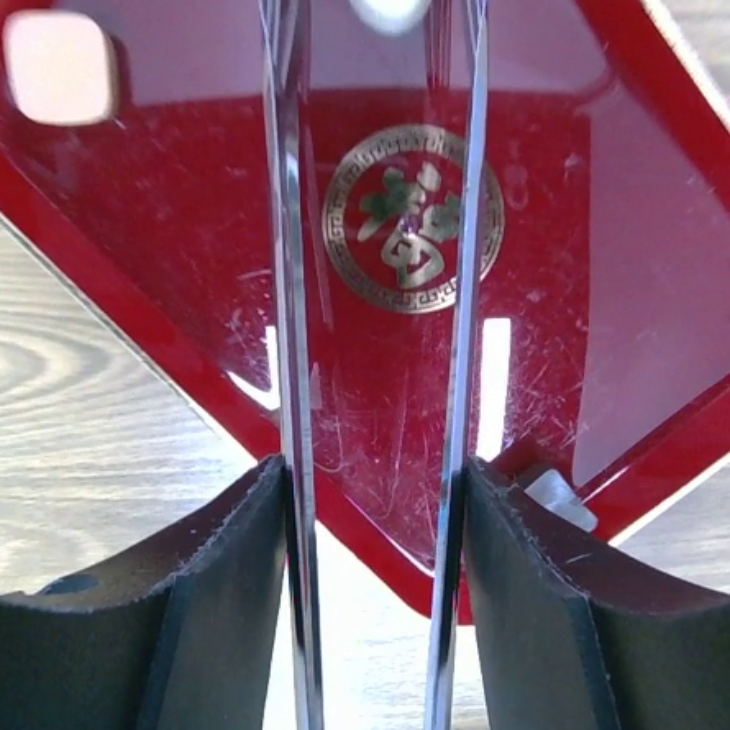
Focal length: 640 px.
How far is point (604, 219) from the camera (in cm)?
18.9
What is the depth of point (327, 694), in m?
0.243
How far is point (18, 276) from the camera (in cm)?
19.0
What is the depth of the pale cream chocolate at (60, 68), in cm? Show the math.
True size ≈ 2.8 cm
Edges: (5, 68), (117, 68)
Size in the image = 117 - 5 = 112 px
Depth = focal length · true size / size in the image = 640 · 2.8 / 112 = 16.0 cm
